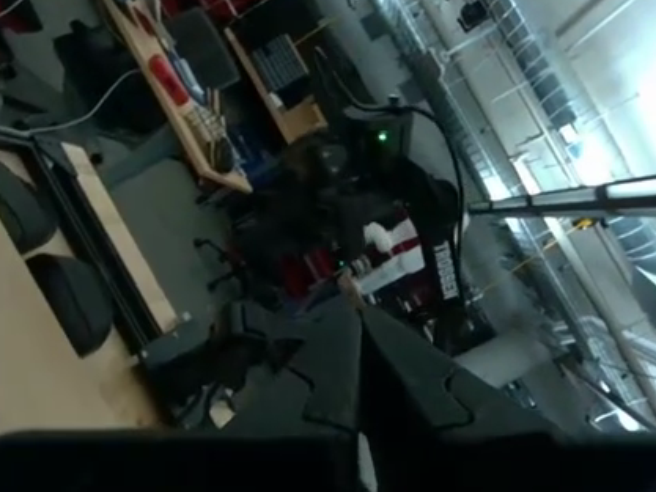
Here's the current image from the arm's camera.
**Does the surface at x=527, y=121 lie beyond 3 m of the camera?**
Yes

**Give the depth of the surface at x=519, y=335 relative to the camera.**
5.16 m

**Need to know the nearer one: the surface at x=589, y=167 or the surface at x=389, y=354.**
The surface at x=389, y=354

